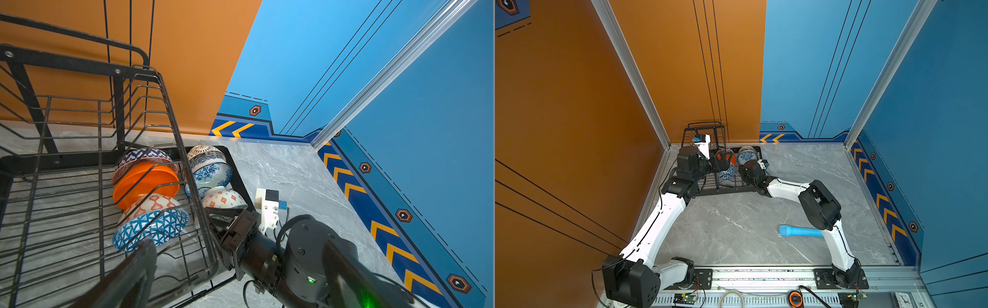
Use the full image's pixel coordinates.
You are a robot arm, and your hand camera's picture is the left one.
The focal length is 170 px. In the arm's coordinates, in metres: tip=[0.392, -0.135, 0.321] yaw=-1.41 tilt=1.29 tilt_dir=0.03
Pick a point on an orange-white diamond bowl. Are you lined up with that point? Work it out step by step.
Orange-white diamond bowl: pixel (152, 204)
Where the gripper would land if it went straight down: (203, 278)
Error right in the image ≈ -0.061 m
Error up in the image ≈ 0.108 m
Image right, in the arm's axes = (cos(yaw), sin(yaw)) = (cos(-1.41), sin(-1.41)) = (0.160, -0.987)
Image up, in the arm's axes = (-sin(yaw), cos(yaw)) = (0.987, 0.160)
Move = error right × image right + error up × image up = -0.061 × (0.160, -0.987) + 0.108 × (0.987, 0.160) = (0.097, 0.077) m
New position = tip + move = (0.392, -0.135) + (0.097, 0.077) = (0.489, -0.058) m
Length of the move = √(0.097² + 0.077²) = 0.124 m
Lined up (within 0.02 m)? 0.124 ≥ 0.02, so no
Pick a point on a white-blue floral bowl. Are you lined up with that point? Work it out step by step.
White-blue floral bowl: pixel (210, 171)
Where the gripper would land if it went straight down: (203, 278)
Error right in the image ≈ 0.040 m
Error up in the image ≈ 0.257 m
Image right, in the arm's axes = (cos(yaw), sin(yaw)) = (cos(-1.41), sin(-1.41)) = (0.160, -0.987)
Image up, in the arm's axes = (-sin(yaw), cos(yaw)) = (0.987, 0.160)
Move = error right × image right + error up × image up = 0.040 × (0.160, -0.987) + 0.257 × (0.987, 0.160) = (0.260, 0.002) m
New position = tip + move = (0.392, -0.135) + (0.260, 0.002) = (0.652, -0.133) m
Length of the move = √(0.260² + 0.002²) = 0.260 m
Lined up (within 0.02 m)? 0.260 ≥ 0.02, so no
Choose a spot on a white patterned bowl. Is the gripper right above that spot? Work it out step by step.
White patterned bowl: pixel (224, 198)
Where the gripper would land if it went straight down: (203, 278)
Error right in the image ≈ 0.059 m
Error up in the image ≈ 0.152 m
Image right, in the arm's axes = (cos(yaw), sin(yaw)) = (cos(-1.41), sin(-1.41)) = (0.160, -0.987)
Image up, in the arm's axes = (-sin(yaw), cos(yaw)) = (0.987, 0.160)
Move = error right × image right + error up × image up = 0.059 × (0.160, -0.987) + 0.152 × (0.987, 0.160) = (0.159, -0.034) m
New position = tip + move = (0.392, -0.135) + (0.159, -0.034) = (0.551, -0.169) m
Length of the move = √(0.159² + (-0.034)²) = 0.163 m
Lined up (within 0.02 m)? 0.163 ≥ 0.02, so no
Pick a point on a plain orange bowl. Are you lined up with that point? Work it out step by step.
Plain orange bowl: pixel (145, 183)
Where the gripper would land if it went straight down: (203, 278)
Error right in the image ≈ -0.085 m
Error up in the image ≈ 0.148 m
Image right, in the arm's axes = (cos(yaw), sin(yaw)) = (cos(-1.41), sin(-1.41)) = (0.160, -0.987)
Image up, in the arm's axes = (-sin(yaw), cos(yaw)) = (0.987, 0.160)
Move = error right × image right + error up × image up = -0.085 × (0.160, -0.987) + 0.148 × (0.987, 0.160) = (0.132, 0.108) m
New position = tip + move = (0.392, -0.135) + (0.132, 0.108) = (0.524, -0.027) m
Length of the move = √(0.132² + 0.108²) = 0.171 m
Lined up (within 0.02 m)? 0.171 ≥ 0.02, so no
